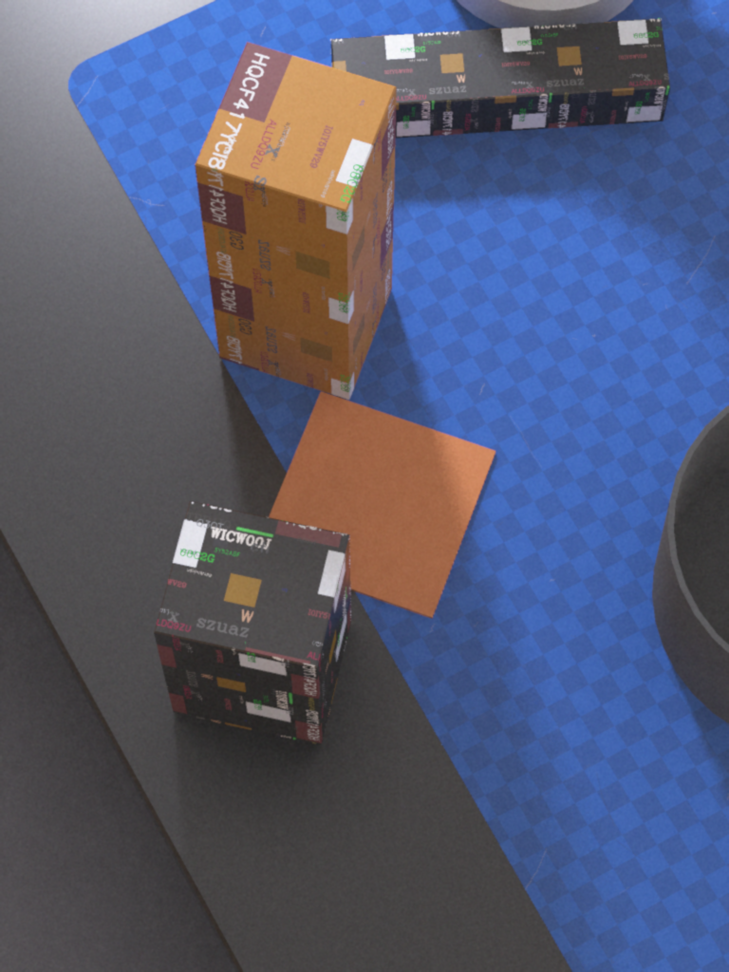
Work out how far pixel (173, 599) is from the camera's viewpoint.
1.17 meters
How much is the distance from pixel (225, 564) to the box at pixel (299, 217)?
0.16 meters
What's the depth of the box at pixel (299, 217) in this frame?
1.17 meters
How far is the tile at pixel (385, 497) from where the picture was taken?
1.32 meters
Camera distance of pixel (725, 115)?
1.41 meters
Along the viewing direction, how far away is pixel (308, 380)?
1.34 meters
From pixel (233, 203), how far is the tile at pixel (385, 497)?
0.21 meters
